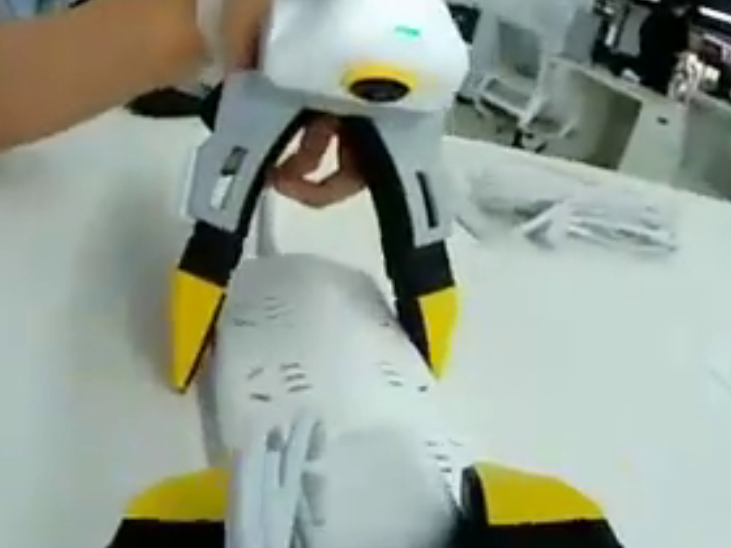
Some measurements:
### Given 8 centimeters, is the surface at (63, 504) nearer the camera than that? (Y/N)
N

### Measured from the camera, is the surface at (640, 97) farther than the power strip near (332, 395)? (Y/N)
Y

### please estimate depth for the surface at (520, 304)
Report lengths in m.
0.359 meters

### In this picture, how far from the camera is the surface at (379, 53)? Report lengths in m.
0.178 meters

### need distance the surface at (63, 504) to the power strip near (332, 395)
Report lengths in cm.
10.6 centimeters

